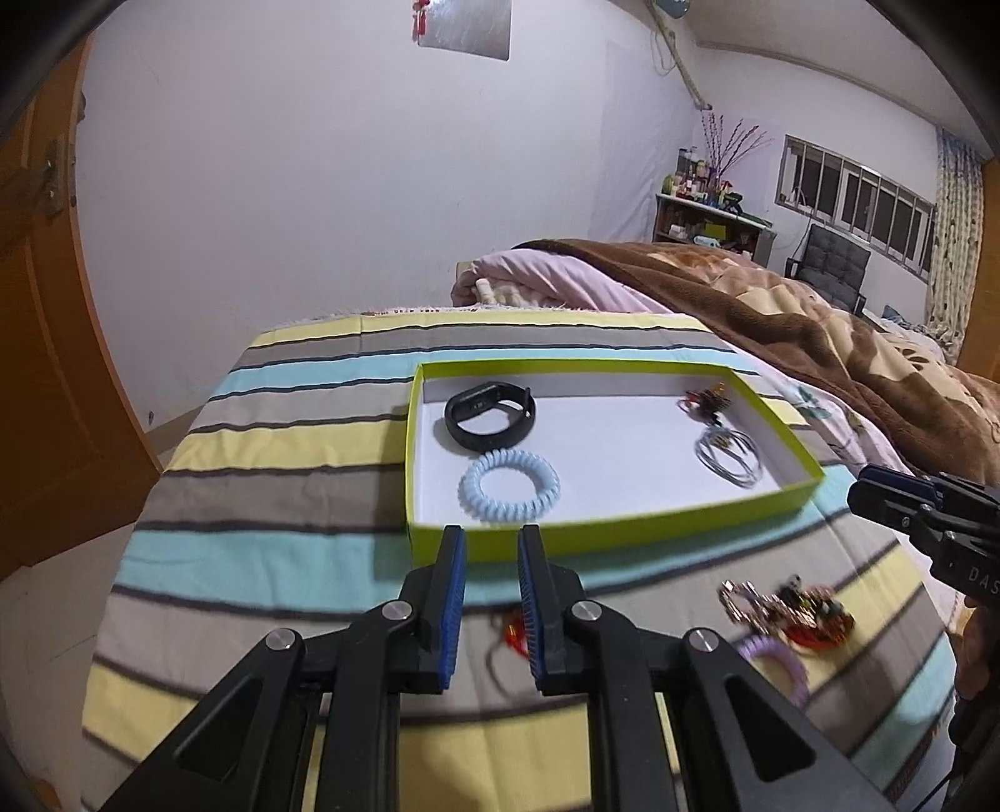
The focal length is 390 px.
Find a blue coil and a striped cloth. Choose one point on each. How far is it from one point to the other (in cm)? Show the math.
Blue coil: at (487, 508), depth ≈ 20.7 cm
Striped cloth: at (272, 519), depth ≈ 19.3 cm
Offset across the image ≈ 12.6 cm
Depth offset = 20.7 − 19.3 = 1.4 cm
Straight-line distance = √(offset across the image² + depth offset²) = √(12.6² + 1.4²) = 12.7 cm
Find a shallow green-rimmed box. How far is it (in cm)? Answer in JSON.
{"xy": [612, 432], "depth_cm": 27.2}
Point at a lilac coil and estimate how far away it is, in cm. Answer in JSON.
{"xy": [755, 646], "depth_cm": 14.0}
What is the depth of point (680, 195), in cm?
190.9
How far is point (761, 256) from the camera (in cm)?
178.0
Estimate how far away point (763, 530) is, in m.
0.206
